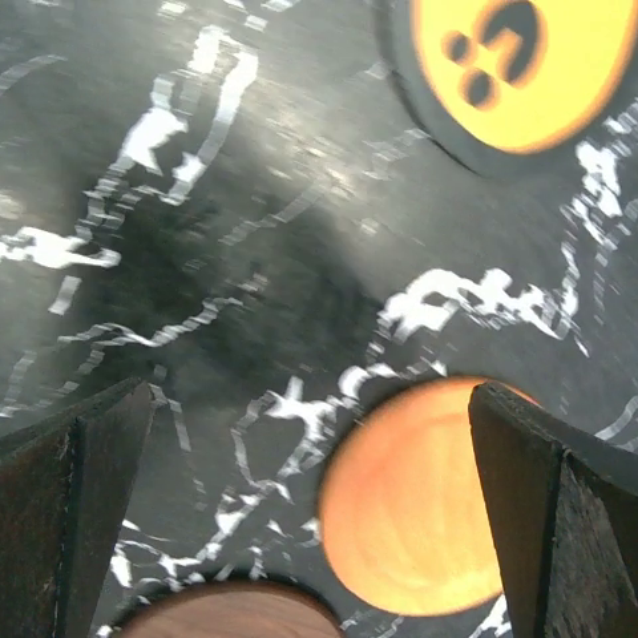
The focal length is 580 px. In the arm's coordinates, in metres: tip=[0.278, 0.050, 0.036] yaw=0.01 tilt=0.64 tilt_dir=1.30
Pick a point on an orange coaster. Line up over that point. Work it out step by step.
Orange coaster: pixel (403, 515)
Going straight down, the gripper lands at: (290, 361)
Gap right in the image ≈ 0.036 m
Gap up in the image ≈ -0.055 m
Image right, in the arm's axes = (cos(yaw), sin(yaw)) = (cos(0.01), sin(0.01)) = (1.000, 0.010)
Image up, in the arm's axes = (-sin(yaw), cos(yaw)) = (-0.010, 1.000)
Move = gap right × image right + gap up × image up = 0.036 × (1.000, 0.010) + (-0.055) × (-0.010, 1.000) = (0.037, -0.055) m
Target = tip + move = (0.278, 0.050) + (0.037, -0.055) = (0.315, -0.005) m
Length of the move = √(0.037² + (-0.055)²) = 0.066 m
Already lined up (within 0.02 m)? 0.066 ≥ 0.02, so no
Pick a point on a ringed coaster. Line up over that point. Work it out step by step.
Ringed coaster: pixel (509, 65)
Going straight down, the gripper lands at: (290, 361)
Gap right in the image ≈ 0.063 m
Gap up in the image ≈ 0.083 m
Image right, in the arm's axes = (cos(yaw), sin(yaw)) = (cos(0.01), sin(0.01)) = (1.000, 0.010)
Image up, in the arm's axes = (-sin(yaw), cos(yaw)) = (-0.010, 1.000)
Move = gap right × image right + gap up × image up = 0.063 × (1.000, 0.010) + 0.083 × (-0.010, 1.000) = (0.062, 0.084) m
Target = tip + move = (0.278, 0.050) + (0.062, 0.084) = (0.340, 0.134) m
Length of the move = √(0.062² + 0.084²) = 0.104 m
Already lined up (within 0.02 m)? 0.104 ≥ 0.02, so no
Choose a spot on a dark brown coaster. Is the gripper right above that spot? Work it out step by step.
Dark brown coaster: pixel (227, 610)
Going straight down, the gripper lands at: (290, 361)
Gap right in the image ≈ -0.023 m
Gap up in the image ≈ -0.085 m
Image right, in the arm's axes = (cos(yaw), sin(yaw)) = (cos(0.01), sin(0.01)) = (1.000, 0.010)
Image up, in the arm's axes = (-sin(yaw), cos(yaw)) = (-0.010, 1.000)
Move = gap right × image right + gap up × image up = -0.023 × (1.000, 0.010) + (-0.085) × (-0.010, 1.000) = (-0.022, -0.085) m
Target = tip + move = (0.278, 0.050) + (-0.022, -0.085) = (0.256, -0.035) m
Length of the move = √((-0.022)² + (-0.085)²) = 0.088 m
Lined up (within 0.02 m)? 0.088 ≥ 0.02, so no
